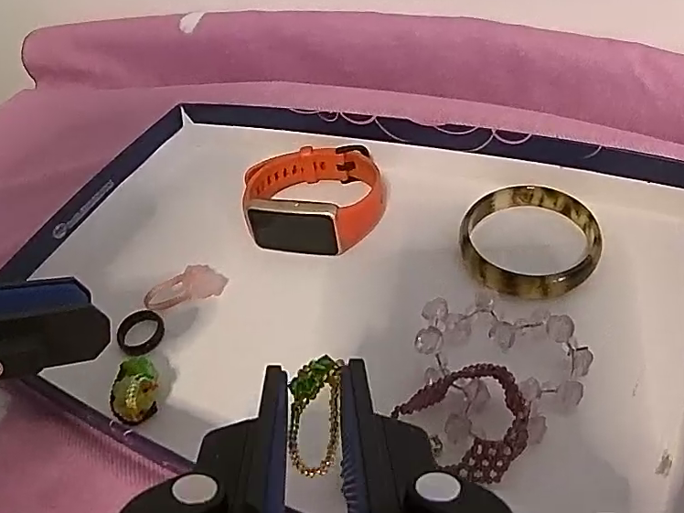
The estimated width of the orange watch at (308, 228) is 2.5 in.
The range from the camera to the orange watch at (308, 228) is 9.4 in.
